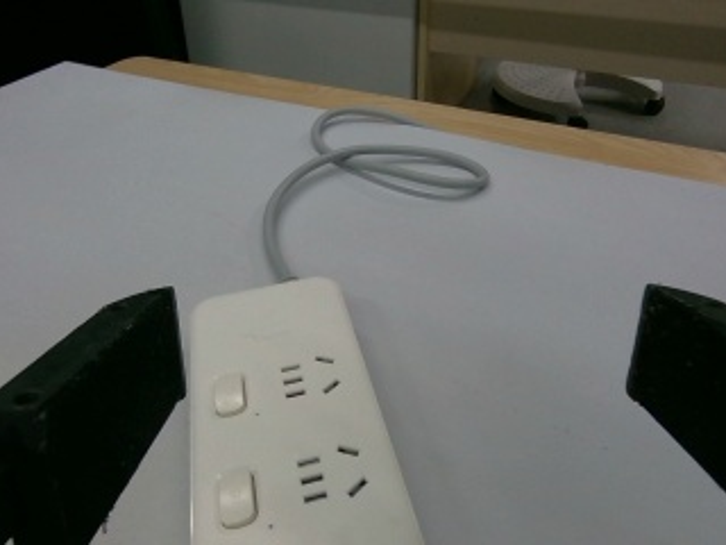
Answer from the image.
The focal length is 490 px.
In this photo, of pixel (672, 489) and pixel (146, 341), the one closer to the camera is pixel (146, 341).
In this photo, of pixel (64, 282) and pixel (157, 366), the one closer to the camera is pixel (157, 366).
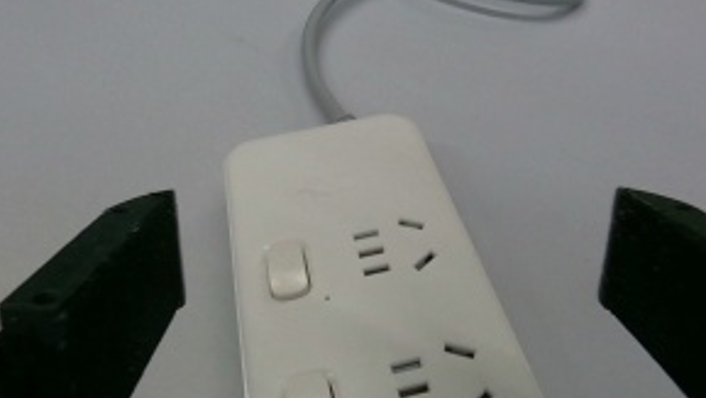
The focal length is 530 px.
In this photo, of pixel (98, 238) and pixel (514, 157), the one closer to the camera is pixel (98, 238).
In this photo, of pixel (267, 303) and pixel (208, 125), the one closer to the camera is pixel (267, 303).
